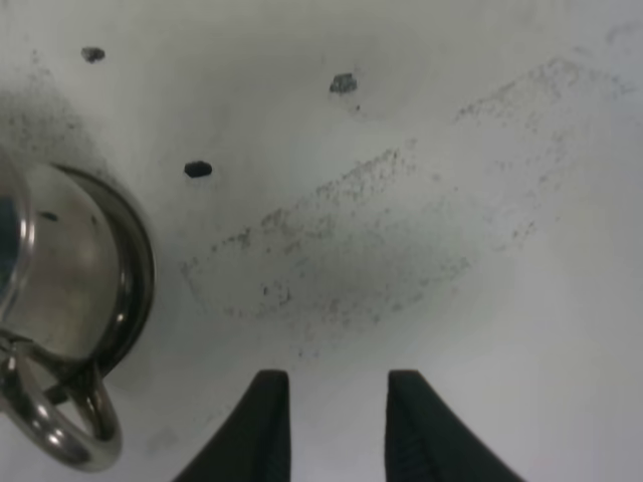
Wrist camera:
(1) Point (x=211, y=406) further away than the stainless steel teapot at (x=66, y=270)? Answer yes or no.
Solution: Yes.
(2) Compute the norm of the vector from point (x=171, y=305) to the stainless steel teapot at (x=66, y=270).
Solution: 2.3in.
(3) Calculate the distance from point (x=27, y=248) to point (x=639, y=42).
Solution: 9.7in.
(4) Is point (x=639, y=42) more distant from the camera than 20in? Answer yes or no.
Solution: No.
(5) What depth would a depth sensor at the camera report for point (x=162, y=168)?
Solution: 9.8in.
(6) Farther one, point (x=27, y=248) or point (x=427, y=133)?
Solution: Point (x=427, y=133).
